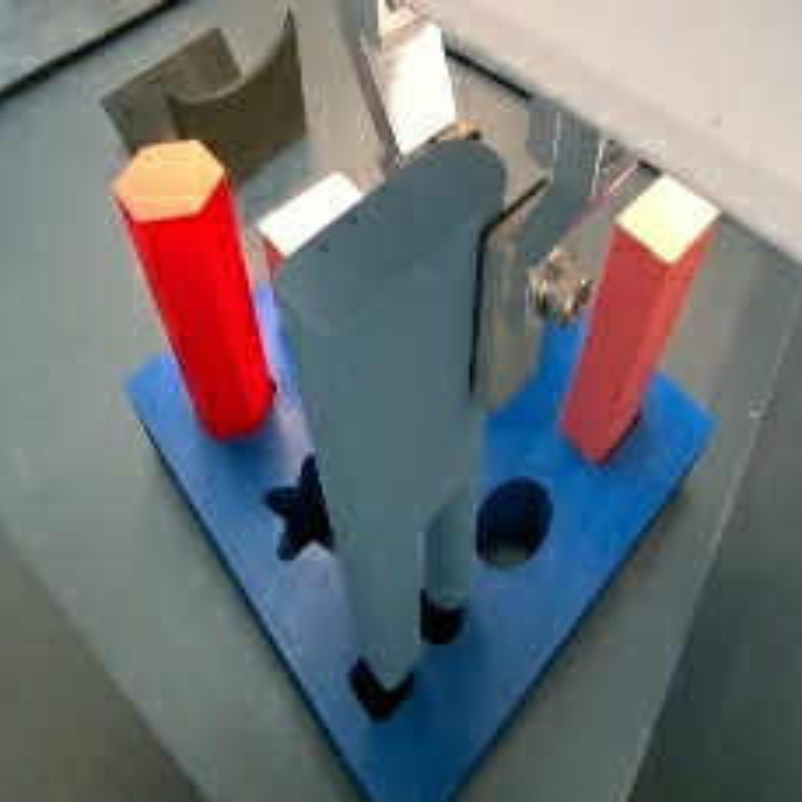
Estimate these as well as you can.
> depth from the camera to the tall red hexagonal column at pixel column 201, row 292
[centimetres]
22 centimetres
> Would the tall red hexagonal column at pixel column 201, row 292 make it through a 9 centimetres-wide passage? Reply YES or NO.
YES
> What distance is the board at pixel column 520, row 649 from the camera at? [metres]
0.24 metres
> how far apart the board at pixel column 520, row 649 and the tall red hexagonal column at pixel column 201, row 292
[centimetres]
17 centimetres
